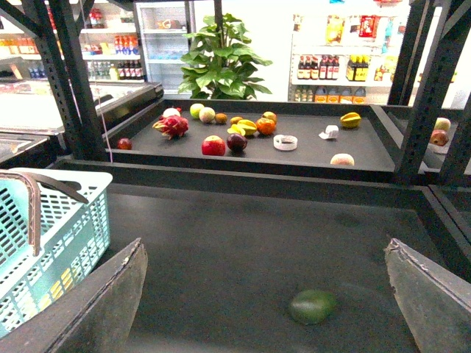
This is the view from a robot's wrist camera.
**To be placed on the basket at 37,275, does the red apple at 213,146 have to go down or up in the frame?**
down

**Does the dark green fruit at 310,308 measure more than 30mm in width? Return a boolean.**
true

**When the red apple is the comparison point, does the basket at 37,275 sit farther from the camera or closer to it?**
closer

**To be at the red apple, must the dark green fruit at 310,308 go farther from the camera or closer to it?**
farther

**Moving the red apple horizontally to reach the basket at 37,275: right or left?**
left

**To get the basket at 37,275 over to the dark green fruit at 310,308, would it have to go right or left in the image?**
right

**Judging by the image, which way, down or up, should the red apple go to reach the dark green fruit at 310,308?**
down

